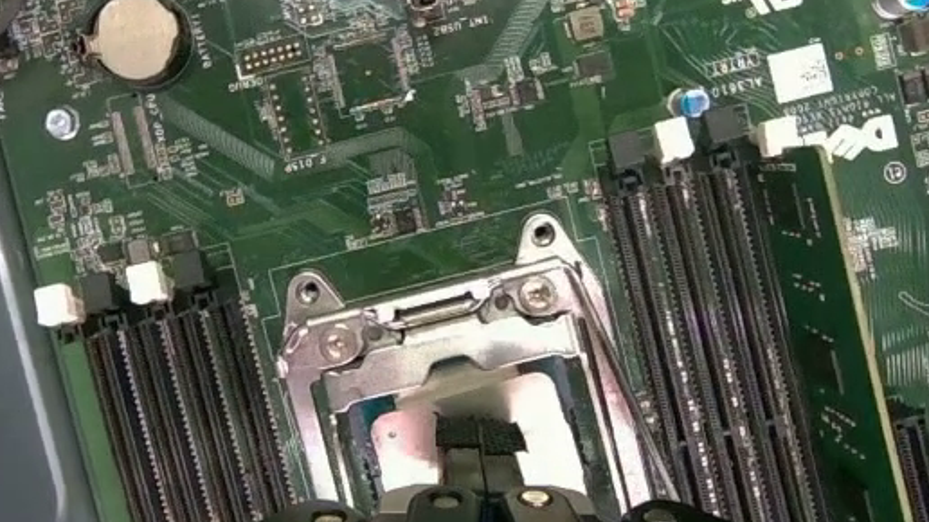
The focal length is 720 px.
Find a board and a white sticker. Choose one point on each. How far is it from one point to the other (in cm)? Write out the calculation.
Board: at (353, 135), depth ≈ 16.7 cm
White sticker: at (798, 69), depth ≈ 16.4 cm
Offset across the image ≈ 10.4 cm
Depth offset = 16.7 - 16.4 = 0.3 cm
Straight-line distance = √(offset across the image² + depth offset²) = √(10.4² + 0.3²) = 10.4 cm
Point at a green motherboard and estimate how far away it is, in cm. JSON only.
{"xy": [418, 63], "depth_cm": 16.6}
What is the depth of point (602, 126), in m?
0.166
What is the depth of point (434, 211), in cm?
16.7
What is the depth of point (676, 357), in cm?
16.5
